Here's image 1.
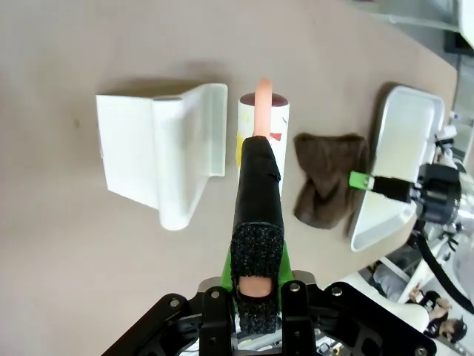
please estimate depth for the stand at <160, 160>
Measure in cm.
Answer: 19.3 cm
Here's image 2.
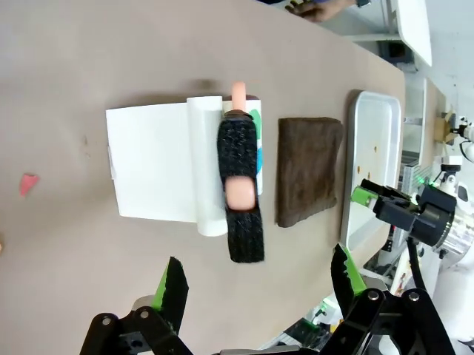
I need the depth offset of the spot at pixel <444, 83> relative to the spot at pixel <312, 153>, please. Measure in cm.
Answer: 246.7 cm
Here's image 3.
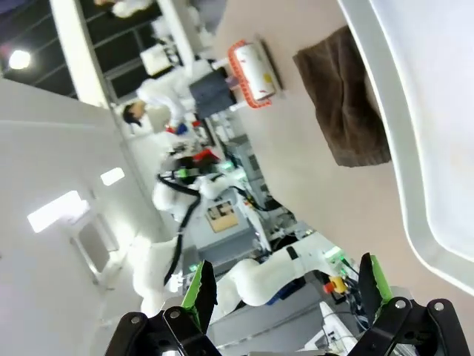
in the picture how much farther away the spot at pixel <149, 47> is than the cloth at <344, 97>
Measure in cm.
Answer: 521.4 cm
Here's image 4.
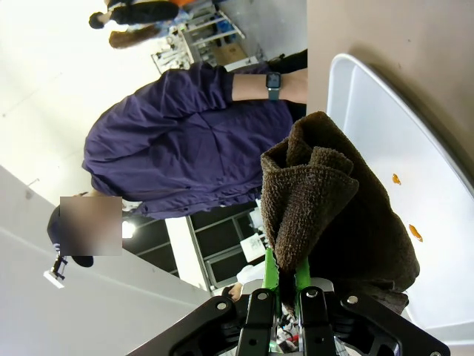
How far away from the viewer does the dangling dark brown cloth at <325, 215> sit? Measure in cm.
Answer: 11.7 cm
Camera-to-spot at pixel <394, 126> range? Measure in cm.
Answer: 26.1 cm
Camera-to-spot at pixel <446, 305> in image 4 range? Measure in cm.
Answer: 23.9 cm
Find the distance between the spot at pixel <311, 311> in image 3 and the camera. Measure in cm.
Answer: 369.6 cm
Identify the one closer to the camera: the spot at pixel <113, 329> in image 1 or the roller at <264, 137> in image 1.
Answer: the roller at <264, 137> in image 1
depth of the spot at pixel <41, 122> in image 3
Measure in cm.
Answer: 255.7 cm
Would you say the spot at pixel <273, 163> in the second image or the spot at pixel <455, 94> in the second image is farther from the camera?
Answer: the spot at pixel <455, 94> in the second image
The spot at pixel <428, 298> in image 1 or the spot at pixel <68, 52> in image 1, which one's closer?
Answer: the spot at pixel <68, 52> in image 1
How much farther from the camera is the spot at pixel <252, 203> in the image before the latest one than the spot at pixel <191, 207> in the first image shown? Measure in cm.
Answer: 225.9 cm
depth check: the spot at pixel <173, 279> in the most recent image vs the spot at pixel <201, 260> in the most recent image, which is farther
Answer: the spot at pixel <201, 260> in the most recent image
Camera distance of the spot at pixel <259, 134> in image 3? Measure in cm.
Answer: 80.2 cm
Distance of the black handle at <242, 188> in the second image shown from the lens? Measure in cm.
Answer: 13.7 cm
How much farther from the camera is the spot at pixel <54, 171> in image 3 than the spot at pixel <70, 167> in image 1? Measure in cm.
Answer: 233.0 cm
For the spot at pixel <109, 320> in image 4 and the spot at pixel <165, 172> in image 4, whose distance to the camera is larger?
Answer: the spot at pixel <109, 320> in image 4
